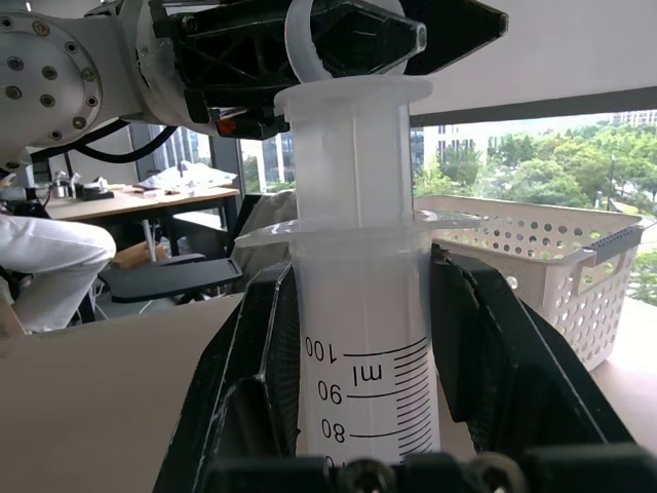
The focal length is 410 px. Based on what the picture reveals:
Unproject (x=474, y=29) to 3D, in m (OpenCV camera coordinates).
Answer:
(0.053, -0.075, 0.140)

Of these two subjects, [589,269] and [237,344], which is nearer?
[237,344]

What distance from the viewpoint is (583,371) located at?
0.063 metres

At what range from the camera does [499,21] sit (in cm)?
13.5

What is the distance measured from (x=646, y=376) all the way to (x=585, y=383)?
374mm

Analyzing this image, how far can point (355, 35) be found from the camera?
0.334 ft

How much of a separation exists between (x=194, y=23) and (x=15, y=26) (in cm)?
11.3

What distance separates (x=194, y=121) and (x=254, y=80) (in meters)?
0.045

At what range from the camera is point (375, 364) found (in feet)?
0.307

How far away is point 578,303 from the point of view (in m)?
0.294

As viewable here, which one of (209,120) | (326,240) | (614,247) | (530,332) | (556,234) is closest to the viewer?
(530,332)

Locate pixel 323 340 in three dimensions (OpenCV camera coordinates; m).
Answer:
(0.000, 0.022, 0.096)

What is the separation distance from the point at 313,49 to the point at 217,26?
4.2 cm

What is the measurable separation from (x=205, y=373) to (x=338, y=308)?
3.6 centimetres

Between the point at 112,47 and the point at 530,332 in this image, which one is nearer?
the point at 530,332

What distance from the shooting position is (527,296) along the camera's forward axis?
0.289 metres

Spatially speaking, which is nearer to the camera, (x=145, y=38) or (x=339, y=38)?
(x=339, y=38)

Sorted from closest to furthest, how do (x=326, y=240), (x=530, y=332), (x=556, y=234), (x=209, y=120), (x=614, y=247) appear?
1. (x=530, y=332)
2. (x=326, y=240)
3. (x=209, y=120)
4. (x=614, y=247)
5. (x=556, y=234)

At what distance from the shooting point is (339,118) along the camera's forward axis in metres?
0.087

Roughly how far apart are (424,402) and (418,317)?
0.022 meters

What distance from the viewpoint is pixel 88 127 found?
0.207 meters

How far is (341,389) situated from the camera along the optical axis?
0.096 m

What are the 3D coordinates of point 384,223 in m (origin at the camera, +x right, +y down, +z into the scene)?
(0.013, -0.005, 0.089)
